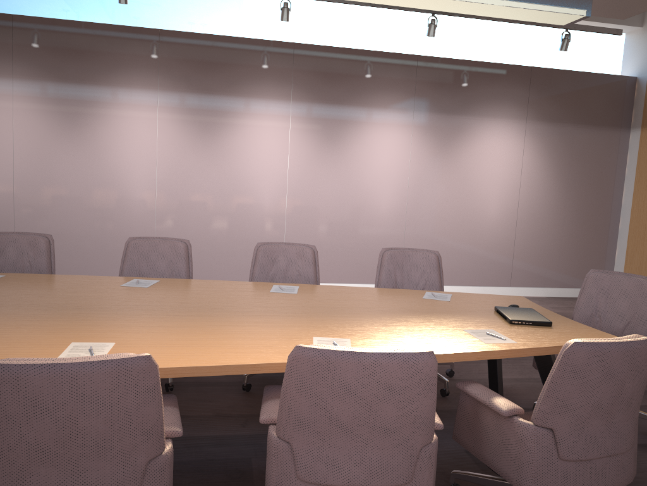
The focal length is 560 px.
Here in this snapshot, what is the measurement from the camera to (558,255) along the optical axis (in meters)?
7.69

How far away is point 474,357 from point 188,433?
1.68 m

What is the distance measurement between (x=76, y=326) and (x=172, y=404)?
0.75 metres

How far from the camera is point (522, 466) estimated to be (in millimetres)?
2139

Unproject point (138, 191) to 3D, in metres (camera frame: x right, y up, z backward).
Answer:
(-2.18, 0.61, -6.60)

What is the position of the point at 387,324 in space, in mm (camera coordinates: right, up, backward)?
(327, -414, -2860)

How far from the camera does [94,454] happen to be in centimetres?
160

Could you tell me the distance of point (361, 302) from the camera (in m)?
3.33

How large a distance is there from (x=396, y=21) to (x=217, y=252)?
3.73 metres

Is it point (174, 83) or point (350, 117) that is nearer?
point (174, 83)

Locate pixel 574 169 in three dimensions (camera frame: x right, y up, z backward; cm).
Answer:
(340, 99, -757)

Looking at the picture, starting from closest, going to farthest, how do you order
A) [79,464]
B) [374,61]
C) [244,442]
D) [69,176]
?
1. [79,464]
2. [244,442]
3. [69,176]
4. [374,61]

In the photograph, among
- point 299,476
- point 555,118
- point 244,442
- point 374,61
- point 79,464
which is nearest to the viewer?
point 79,464

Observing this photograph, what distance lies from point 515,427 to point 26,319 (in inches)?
85.6

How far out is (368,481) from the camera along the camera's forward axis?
1.84 m

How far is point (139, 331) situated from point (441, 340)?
4.51 feet

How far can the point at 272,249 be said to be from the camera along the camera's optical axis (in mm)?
4248

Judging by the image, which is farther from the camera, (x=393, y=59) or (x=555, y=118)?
(x=555, y=118)

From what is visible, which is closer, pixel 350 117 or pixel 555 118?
pixel 350 117

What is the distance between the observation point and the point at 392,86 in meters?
6.98

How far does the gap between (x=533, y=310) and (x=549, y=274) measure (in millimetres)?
4834

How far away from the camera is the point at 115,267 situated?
21.9ft

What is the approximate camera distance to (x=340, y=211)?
23.2 feet
